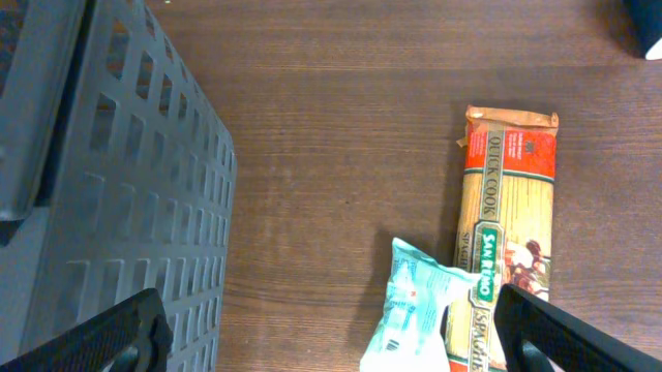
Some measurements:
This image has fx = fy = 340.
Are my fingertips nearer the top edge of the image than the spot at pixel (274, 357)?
Yes.

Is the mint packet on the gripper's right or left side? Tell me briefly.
It's right for the mint packet.

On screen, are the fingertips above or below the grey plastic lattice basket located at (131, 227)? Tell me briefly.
The fingertips appear below the grey plastic lattice basket located at (131, 227) in the 2D image.

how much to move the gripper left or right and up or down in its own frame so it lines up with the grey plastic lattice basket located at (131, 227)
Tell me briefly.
Shift 10.2 centimetres to the left and 2.2 centimetres down.

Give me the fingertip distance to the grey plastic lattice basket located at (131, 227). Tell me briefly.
My estimate: 12.7 centimetres.

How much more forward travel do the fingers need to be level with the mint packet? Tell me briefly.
I'd say 16.7 centimetres.

